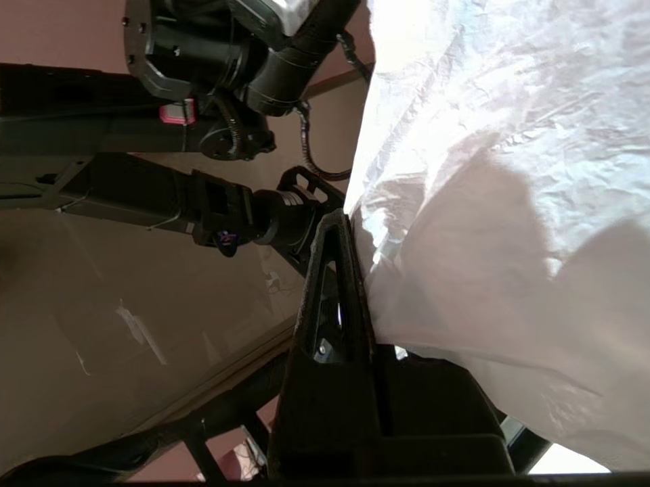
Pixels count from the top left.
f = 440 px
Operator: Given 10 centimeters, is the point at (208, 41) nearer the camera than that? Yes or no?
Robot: No.
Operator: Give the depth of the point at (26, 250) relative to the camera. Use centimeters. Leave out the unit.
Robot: 71.1
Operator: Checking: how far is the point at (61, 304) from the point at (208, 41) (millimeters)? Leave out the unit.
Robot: 641
